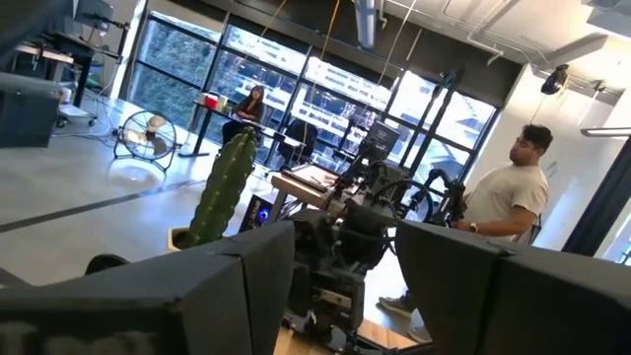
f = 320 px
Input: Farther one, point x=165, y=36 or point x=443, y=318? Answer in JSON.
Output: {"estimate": "point x=165, y=36"}
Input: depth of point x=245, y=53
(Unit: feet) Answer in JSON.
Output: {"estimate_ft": 15.3}
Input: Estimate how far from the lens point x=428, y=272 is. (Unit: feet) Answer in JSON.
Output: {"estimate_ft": 0.3}
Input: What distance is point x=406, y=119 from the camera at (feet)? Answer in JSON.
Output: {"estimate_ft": 14.7}
